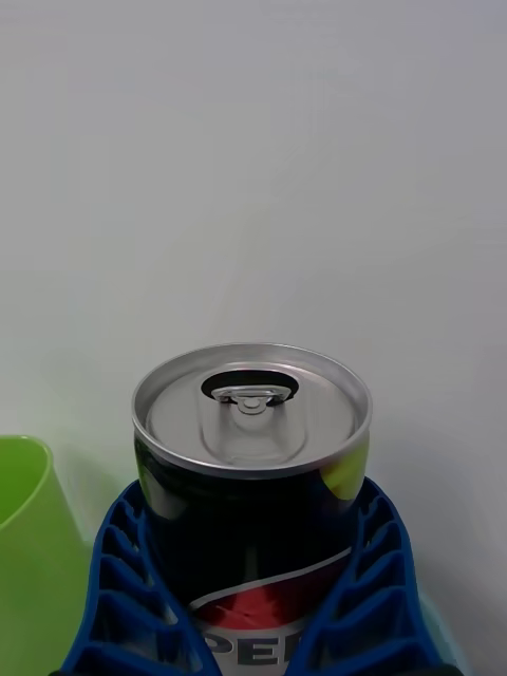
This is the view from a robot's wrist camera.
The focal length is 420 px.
Estimate how far from the lens the spot at pixel (292, 221) is. Approx. 21.0 cm.
Let me know the depth of the spot at pixel (177, 195). Approx. 22.9 cm.
Find the depth of the spot at pixel (162, 123). Approx. 21.7 cm.
Work out how far the spot at pixel (315, 285) is from the camera's viewpoint. Approx. 21.7 cm.
